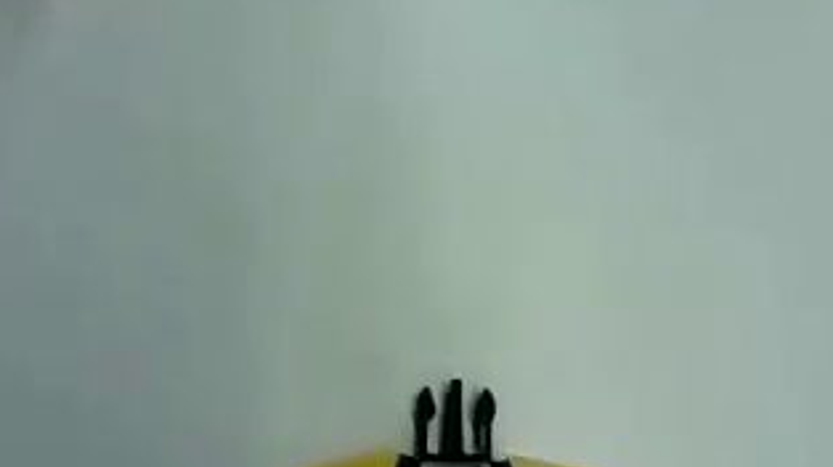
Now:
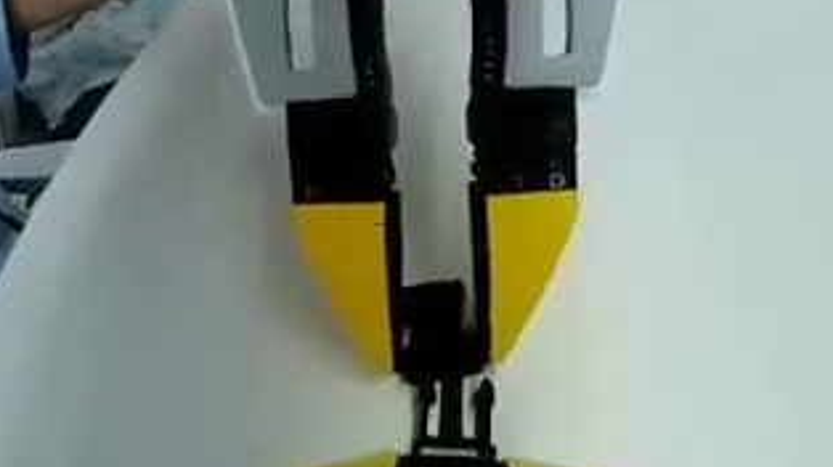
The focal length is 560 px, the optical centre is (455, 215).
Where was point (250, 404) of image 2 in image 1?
[2, 63]
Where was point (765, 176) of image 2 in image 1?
out of view
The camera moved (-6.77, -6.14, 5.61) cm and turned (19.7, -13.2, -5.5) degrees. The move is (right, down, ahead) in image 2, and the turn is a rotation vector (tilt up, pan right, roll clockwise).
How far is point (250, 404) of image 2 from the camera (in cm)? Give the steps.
Same point in image 1: (2, 63)
Lens distortion: too large to triangulate
Estimated depth ≈ 13.8 cm
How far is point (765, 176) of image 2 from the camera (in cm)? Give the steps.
Same point in image 1: out of view, so can't triangulate
Estimated depth ≈ 20.6 cm
